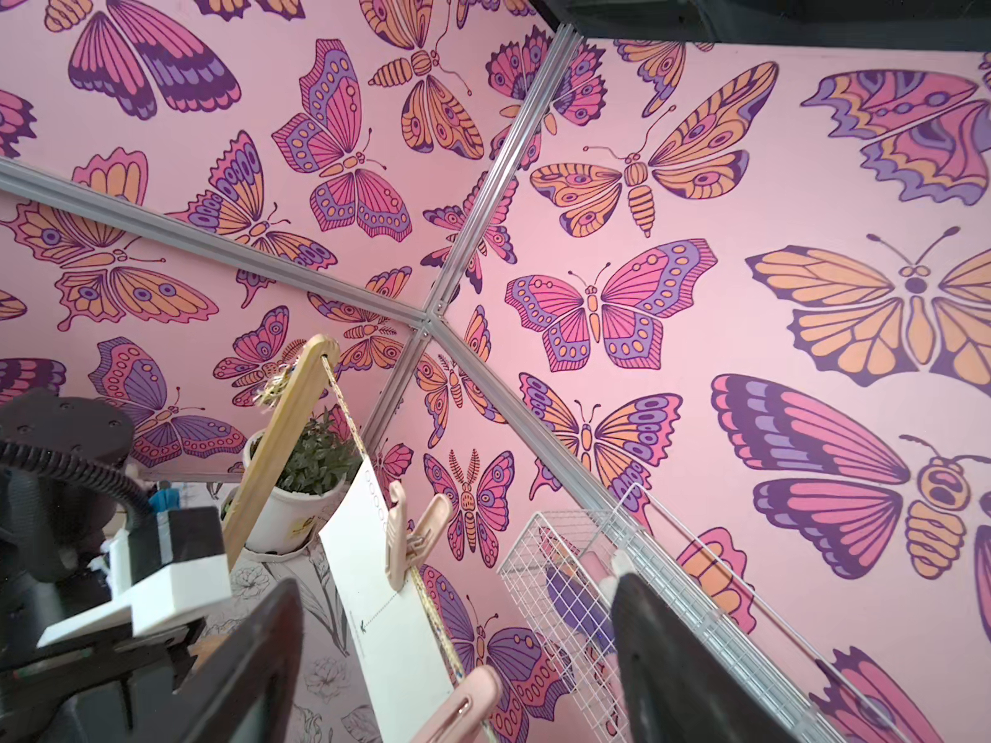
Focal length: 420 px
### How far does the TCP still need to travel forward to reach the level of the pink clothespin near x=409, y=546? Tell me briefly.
0.092 metres in the pointing direction.

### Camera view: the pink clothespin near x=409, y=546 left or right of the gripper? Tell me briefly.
It's left for the pink clothespin near x=409, y=546.

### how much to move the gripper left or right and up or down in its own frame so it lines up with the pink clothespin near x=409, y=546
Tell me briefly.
You'd move 0.027 metres left and 0.088 metres down.

